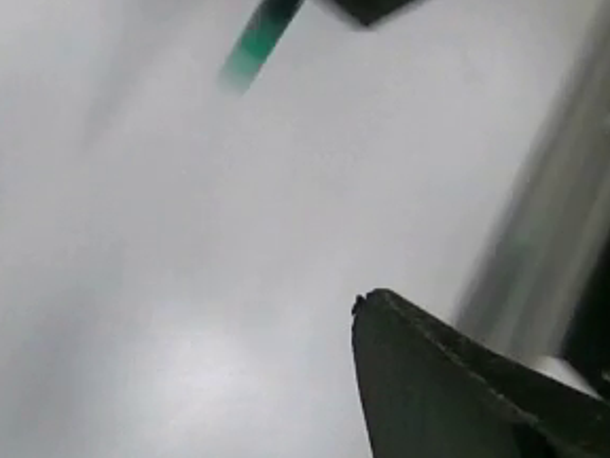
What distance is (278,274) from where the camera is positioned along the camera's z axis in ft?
1.39

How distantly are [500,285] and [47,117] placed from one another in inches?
11.30

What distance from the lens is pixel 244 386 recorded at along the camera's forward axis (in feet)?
1.31

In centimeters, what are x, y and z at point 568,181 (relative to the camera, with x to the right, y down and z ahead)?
(16.7, -3.1, 57.1)

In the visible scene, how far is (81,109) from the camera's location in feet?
1.22

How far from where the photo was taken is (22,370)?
33.8 centimetres

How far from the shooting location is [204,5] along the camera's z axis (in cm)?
42.4

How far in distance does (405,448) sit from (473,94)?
0.43 m

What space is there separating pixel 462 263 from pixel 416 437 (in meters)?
0.39

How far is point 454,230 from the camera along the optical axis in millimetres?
500

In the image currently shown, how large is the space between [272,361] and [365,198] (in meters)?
0.11

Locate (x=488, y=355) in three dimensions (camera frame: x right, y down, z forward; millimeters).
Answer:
(23, 16, 111)

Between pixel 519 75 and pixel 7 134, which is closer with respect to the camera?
pixel 7 134

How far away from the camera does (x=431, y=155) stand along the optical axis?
50.0cm

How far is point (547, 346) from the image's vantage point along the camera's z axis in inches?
20.44

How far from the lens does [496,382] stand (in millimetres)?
102

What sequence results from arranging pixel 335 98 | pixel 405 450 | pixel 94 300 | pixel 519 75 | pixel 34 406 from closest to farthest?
pixel 405 450
pixel 34 406
pixel 94 300
pixel 335 98
pixel 519 75

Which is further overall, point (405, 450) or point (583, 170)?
point (583, 170)

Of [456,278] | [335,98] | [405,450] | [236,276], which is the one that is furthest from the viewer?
[456,278]

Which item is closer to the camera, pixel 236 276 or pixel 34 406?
pixel 34 406

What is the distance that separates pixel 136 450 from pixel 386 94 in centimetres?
24.6

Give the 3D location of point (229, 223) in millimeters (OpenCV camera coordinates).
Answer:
(-38, -3, 411)

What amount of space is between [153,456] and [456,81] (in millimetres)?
292
